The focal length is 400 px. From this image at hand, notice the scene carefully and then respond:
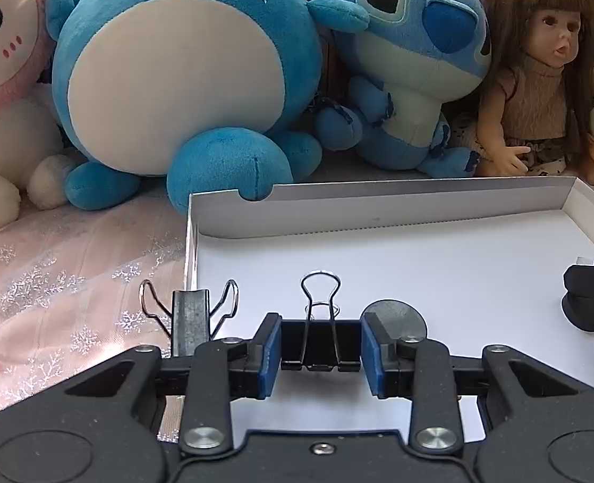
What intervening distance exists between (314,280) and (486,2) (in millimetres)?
313

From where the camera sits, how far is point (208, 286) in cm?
20.0

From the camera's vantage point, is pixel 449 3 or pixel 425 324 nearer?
pixel 425 324

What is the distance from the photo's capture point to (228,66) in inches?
8.85

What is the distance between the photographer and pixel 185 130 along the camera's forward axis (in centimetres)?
23.8

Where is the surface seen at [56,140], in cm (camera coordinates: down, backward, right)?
(-8.5, -29.2, -21.1)

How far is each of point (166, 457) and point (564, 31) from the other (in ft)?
1.320

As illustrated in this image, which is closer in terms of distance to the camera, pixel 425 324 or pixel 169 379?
pixel 169 379

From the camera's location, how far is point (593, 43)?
0.931ft

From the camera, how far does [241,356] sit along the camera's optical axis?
10.6 cm

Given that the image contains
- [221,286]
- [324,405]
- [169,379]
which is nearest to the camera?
[169,379]

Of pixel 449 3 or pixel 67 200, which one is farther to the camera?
pixel 67 200

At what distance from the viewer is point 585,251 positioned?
243 mm

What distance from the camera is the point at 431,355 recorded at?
0.302 feet

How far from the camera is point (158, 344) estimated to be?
0.179 metres

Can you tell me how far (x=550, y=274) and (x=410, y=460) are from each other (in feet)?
0.744

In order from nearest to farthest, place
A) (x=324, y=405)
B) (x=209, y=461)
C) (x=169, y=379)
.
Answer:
(x=209, y=461), (x=169, y=379), (x=324, y=405)

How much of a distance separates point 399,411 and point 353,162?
0.231 m

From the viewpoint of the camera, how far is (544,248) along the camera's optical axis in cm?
24.5

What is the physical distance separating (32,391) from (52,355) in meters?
0.023

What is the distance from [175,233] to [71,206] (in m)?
0.108

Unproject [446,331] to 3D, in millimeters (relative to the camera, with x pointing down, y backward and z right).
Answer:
(47, -192, 77)

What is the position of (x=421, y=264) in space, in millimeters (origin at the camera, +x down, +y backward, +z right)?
(14, -230, 74)
